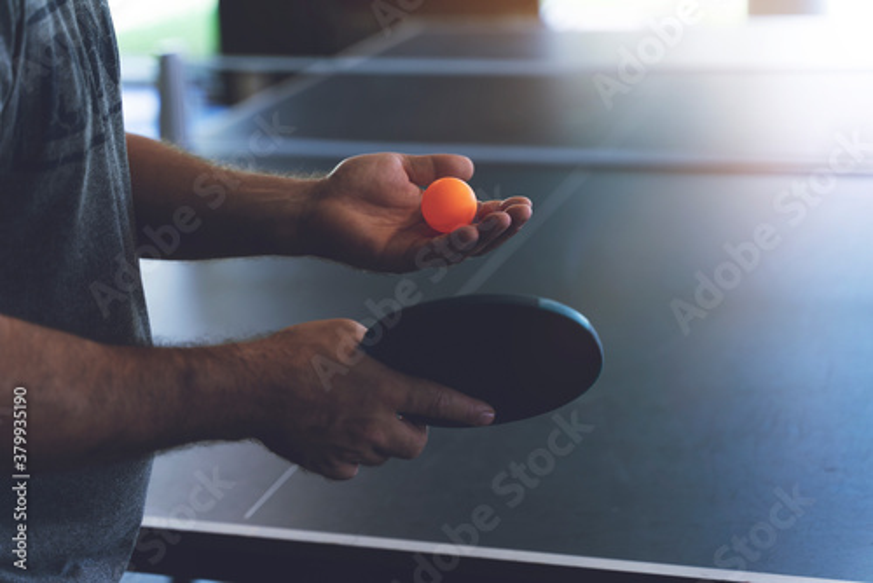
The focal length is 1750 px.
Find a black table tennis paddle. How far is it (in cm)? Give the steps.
Position in the image: (493, 351)
Opposite edges: (365, 336), (601, 363)
Size in pixels = sqrt((601 - 365)^2 + (363 - 336)^2) = 238 px
Actual size ≈ 15.5 cm
Depth = focal length * actual size / size in pixels = 1750 * 15.5 / 238 = 114.0 cm
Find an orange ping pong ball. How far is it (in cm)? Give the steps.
Position in the image: (449, 205)
Opposite edges: (421, 212), (475, 198)
Size in pixels = sqrt((475 - 421)^2 + (212 - 198)^2) = 56 px
Actual size ≈ 4.1 cm
Depth = focal length * actual size / size in pixels = 1750 * 4.1 / 56 = 128.1 cm
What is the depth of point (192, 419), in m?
1.086
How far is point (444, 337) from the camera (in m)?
1.124
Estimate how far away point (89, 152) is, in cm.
114.5
